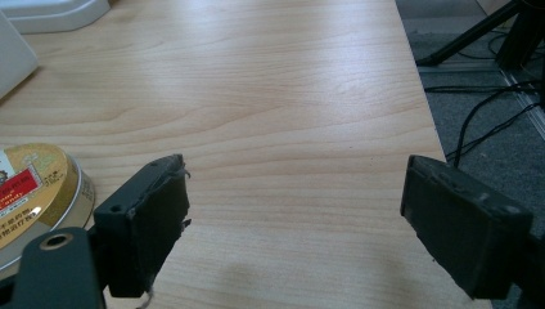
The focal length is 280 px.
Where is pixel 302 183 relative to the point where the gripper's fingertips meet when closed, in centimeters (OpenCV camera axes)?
(0.7, 0.8, 2.8)

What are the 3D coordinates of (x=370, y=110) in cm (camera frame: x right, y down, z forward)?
(5.9, -2.6, 16.8)

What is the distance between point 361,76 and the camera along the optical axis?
0.623 feet

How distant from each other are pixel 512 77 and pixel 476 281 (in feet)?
4.30

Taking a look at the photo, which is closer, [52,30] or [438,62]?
[52,30]

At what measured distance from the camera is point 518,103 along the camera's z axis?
95.1cm

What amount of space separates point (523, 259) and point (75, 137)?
0.756ft

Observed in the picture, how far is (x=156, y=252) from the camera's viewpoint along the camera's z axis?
73 mm

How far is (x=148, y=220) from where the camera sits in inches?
2.72

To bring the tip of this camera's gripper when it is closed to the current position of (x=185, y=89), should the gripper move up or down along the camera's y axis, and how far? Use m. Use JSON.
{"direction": "up", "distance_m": 0.055}

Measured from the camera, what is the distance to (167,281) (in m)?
0.12

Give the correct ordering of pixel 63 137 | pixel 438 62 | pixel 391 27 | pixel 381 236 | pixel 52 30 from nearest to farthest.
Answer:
pixel 381 236
pixel 63 137
pixel 391 27
pixel 52 30
pixel 438 62

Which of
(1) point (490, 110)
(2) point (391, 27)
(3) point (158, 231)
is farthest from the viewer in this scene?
(1) point (490, 110)

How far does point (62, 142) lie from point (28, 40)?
21.9cm

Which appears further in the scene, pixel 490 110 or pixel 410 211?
pixel 490 110

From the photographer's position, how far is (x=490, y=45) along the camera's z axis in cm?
117.3

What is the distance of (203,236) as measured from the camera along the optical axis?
12.8 centimetres

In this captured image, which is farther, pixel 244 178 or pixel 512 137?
pixel 512 137

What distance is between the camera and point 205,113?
0.610 feet

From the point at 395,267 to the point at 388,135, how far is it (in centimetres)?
7.2

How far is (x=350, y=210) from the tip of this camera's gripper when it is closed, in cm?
3.6

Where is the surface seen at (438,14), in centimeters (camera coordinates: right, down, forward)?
(82.2, -68.5, 136.4)

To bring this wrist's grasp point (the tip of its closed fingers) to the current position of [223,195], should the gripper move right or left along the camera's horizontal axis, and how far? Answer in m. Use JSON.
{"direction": "left", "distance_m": 0.034}

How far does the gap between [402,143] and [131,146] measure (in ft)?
0.52

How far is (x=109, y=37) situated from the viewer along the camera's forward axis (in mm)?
288

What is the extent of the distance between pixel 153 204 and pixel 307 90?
139 millimetres

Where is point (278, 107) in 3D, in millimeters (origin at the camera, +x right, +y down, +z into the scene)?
(4, -30, 180)
